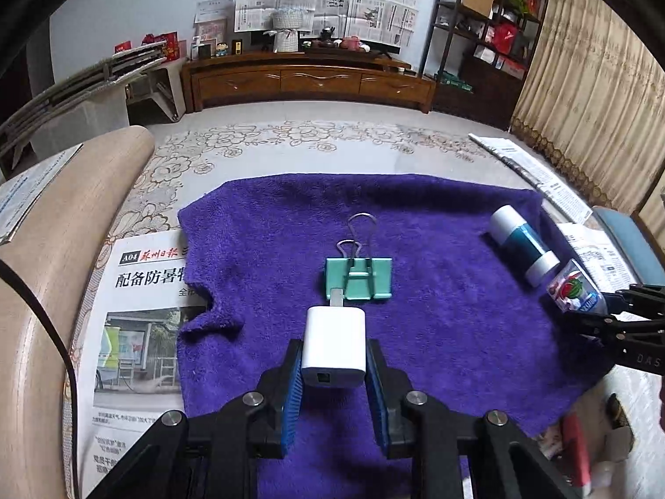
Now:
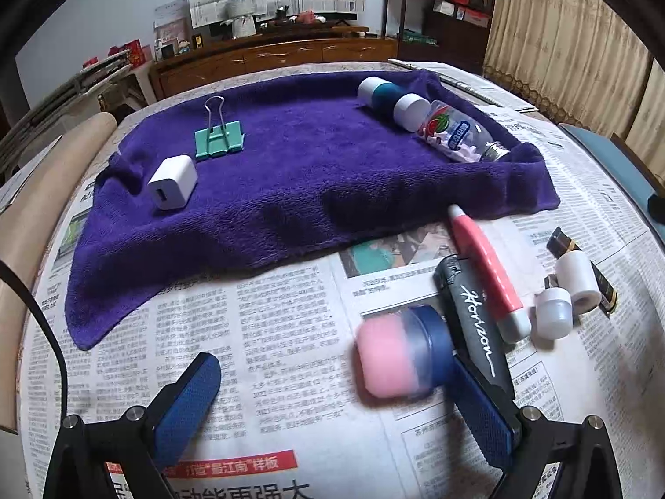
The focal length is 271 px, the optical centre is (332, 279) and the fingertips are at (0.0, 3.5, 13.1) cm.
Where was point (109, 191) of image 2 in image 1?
[213, 354]
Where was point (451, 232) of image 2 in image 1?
[561, 422]
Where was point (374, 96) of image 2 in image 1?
[510, 239]
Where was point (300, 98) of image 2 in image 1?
[422, 207]
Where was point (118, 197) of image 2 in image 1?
[225, 361]
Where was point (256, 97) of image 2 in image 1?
[378, 196]
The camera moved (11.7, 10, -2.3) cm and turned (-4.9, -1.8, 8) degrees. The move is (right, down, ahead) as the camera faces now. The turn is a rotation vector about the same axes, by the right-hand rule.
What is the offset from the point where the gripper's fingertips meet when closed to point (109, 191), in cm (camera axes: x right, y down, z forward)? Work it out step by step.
Same point in image 1: (213, 354)
Lens distortion: too large to triangulate
Depth ≈ 13.8 cm
Right of the camera ≈ -16.1 cm
Down from the camera ≈ -6.3 cm
From the fingertips = (right, down, depth) − fingertips = (-16.1, -6.3, 13.8) − (0.0, 3.5, 13.1) = (-16.1, -9.8, 0.7) cm
Between the fingers? no
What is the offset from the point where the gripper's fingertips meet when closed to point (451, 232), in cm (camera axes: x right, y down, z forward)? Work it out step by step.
Same point in image 1: (561, 422)
Lens distortion: too large to triangulate
Depth ≈ 15.4 cm
Right of the camera ≈ 7.3 cm
Down from the camera ≈ -2.9 cm
From the fingertips = (right, down, depth) − fingertips = (7.3, -2.9, 15.4) − (0.0, 3.5, 13.1) = (7.3, -6.4, 2.3) cm
Between the fingers? no
